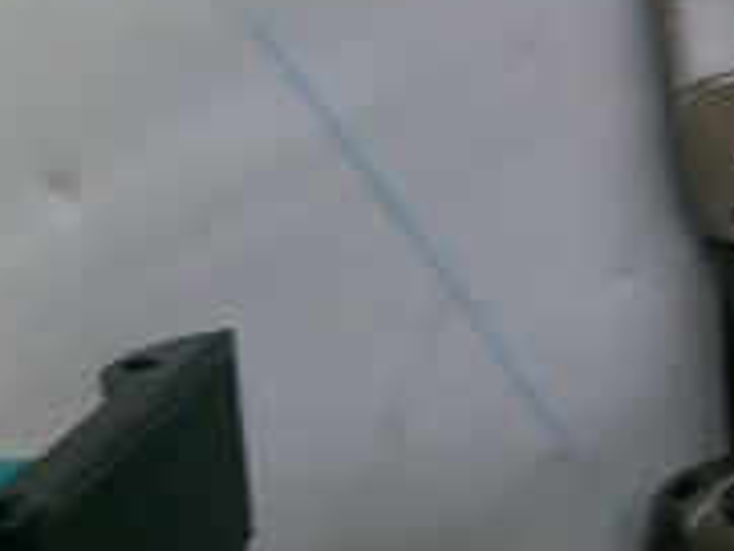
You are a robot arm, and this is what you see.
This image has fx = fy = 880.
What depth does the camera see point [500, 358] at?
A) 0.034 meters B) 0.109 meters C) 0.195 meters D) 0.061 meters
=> B) 0.109 meters
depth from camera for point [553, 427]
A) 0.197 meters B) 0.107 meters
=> B) 0.107 meters
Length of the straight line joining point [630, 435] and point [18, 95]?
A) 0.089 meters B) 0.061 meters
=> A) 0.089 meters
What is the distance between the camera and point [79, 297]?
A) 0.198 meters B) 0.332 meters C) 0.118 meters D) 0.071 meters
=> C) 0.118 meters
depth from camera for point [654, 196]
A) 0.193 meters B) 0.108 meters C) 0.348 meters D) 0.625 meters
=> B) 0.108 meters
